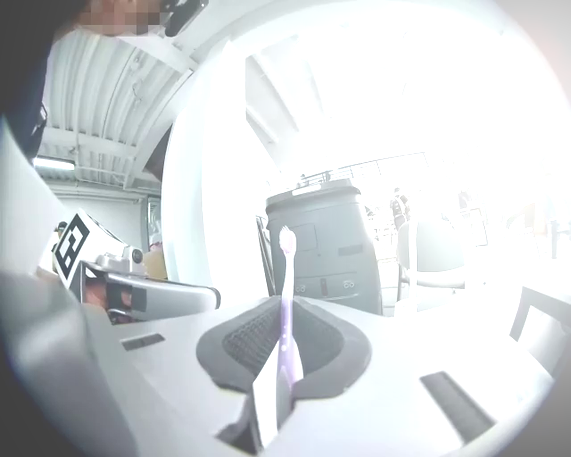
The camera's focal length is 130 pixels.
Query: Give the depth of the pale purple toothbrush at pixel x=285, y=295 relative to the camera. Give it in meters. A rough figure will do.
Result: 0.1 metres
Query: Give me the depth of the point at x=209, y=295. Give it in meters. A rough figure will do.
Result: 0.1 metres
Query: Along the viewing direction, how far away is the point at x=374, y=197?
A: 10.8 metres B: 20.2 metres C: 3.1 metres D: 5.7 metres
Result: D
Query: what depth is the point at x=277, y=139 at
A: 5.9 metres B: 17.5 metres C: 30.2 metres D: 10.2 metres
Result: A
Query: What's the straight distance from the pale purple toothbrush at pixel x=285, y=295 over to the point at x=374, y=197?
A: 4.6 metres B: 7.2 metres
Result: B
